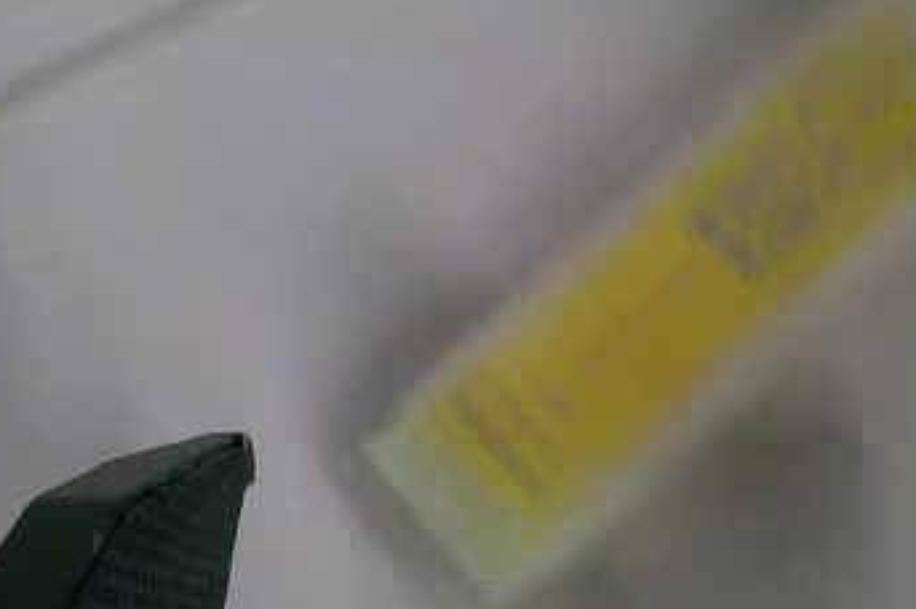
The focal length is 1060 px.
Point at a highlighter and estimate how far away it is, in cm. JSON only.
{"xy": [786, 241], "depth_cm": 11.0}
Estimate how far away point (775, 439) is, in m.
0.12
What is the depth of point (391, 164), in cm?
13.0
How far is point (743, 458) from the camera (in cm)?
11.9
